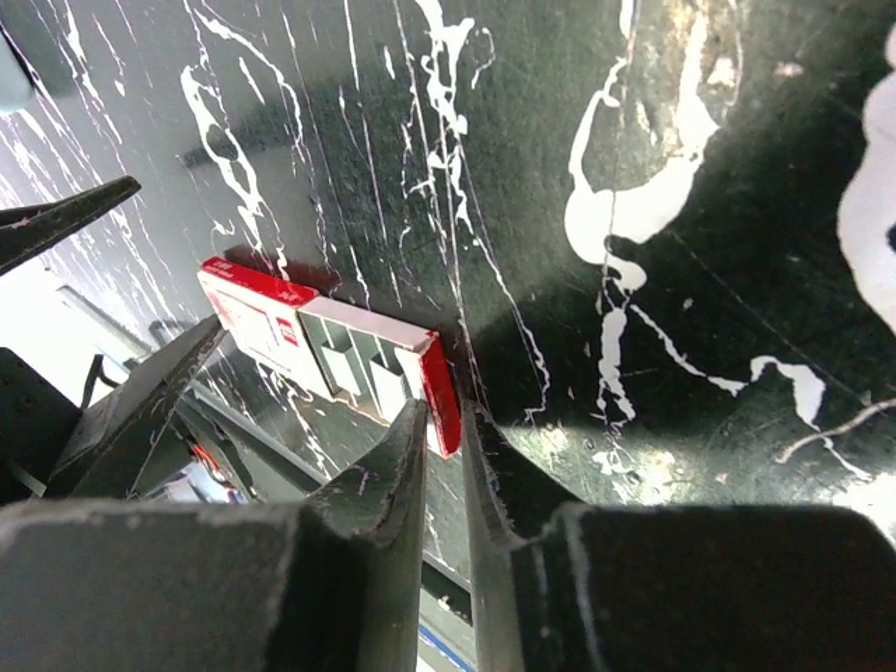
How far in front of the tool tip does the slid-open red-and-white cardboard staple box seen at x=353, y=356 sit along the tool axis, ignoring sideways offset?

1.8 cm

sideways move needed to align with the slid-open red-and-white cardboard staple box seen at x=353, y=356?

left by 2.7 cm

